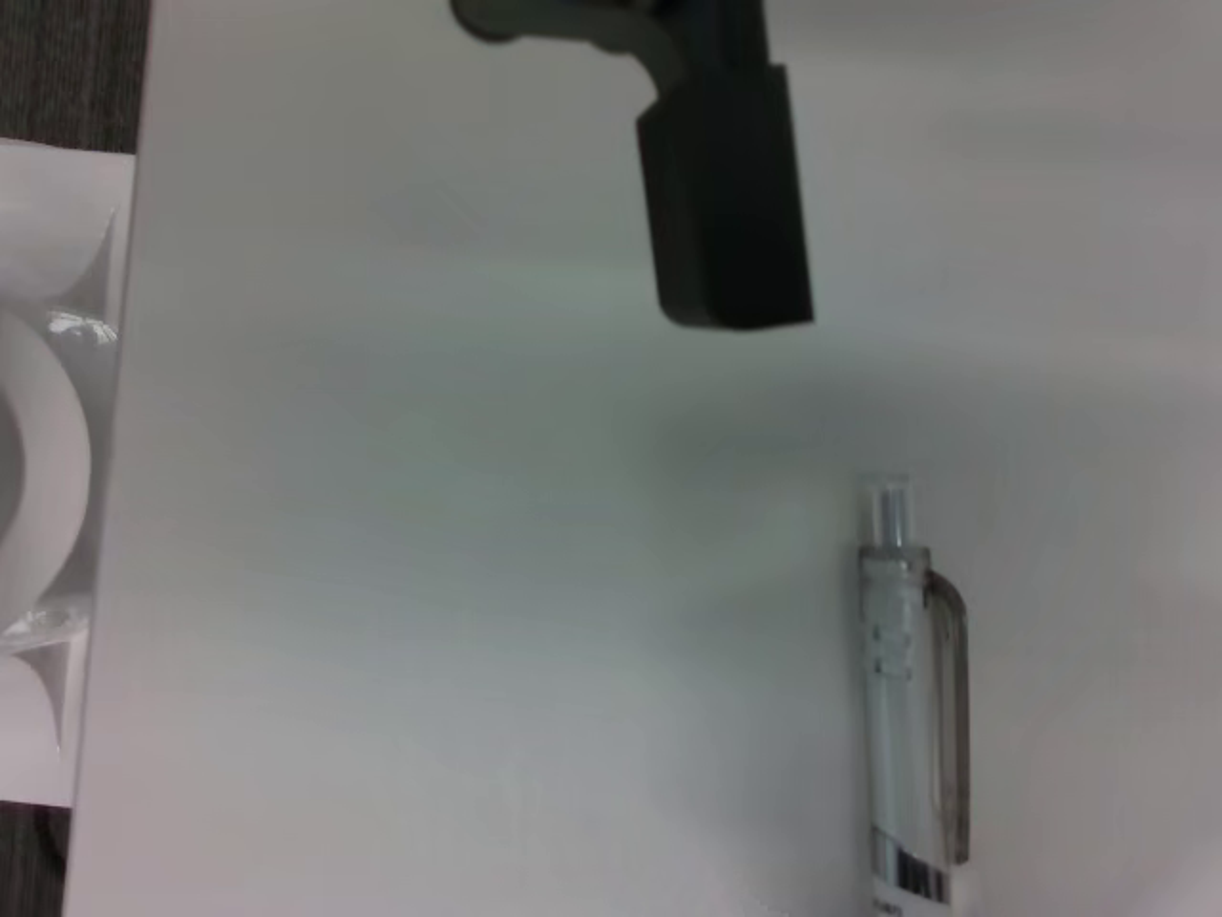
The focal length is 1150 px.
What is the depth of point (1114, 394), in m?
0.181
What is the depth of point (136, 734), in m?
0.186
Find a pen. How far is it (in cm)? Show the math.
Pixel: (915, 726)
Edges: (864, 700), (969, 695)
Apparent size = √((969 - 864)² + (700 - 695)²) = 105 px
Real size ≈ 1.6 cm
Depth = focal length · real size / apparent size = 1150 · 1.6 / 105 = 17.5 cm
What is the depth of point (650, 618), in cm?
18.3
